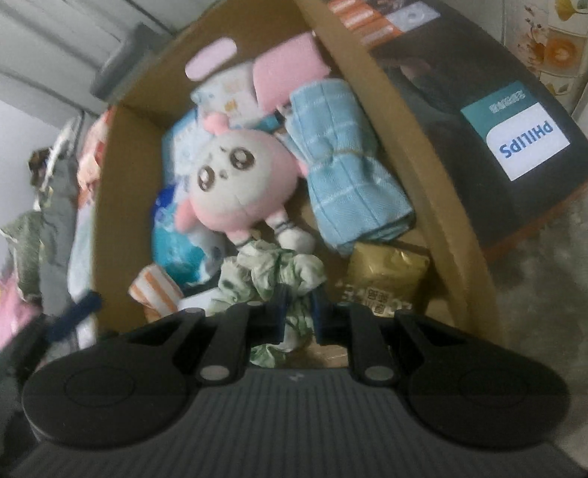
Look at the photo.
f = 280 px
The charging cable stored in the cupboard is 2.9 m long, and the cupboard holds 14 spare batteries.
Input: Quick one: depth of the cardboard box @ x=106, y=207?
Output: 10.0 in
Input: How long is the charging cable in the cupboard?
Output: The charging cable is 2.9 m long.
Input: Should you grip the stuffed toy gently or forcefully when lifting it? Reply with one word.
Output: Gently
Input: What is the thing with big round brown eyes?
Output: It is a pink and white plush toy.
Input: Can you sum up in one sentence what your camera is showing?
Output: My gripper is above an open cardboard box holding a plush toy, rolled and bunched cloth, and various small packets, with a dark Philips box beside it.
